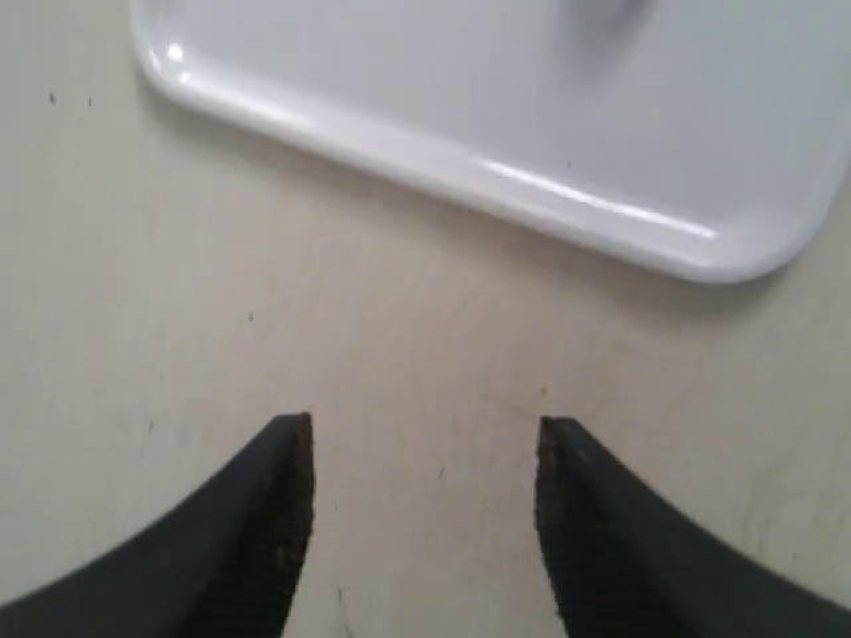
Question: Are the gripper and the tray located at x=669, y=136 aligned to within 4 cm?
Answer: No.

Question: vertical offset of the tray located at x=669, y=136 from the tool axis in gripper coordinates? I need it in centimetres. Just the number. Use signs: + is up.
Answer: 4.2

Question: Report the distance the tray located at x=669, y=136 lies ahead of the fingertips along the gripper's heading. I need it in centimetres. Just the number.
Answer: 12.3

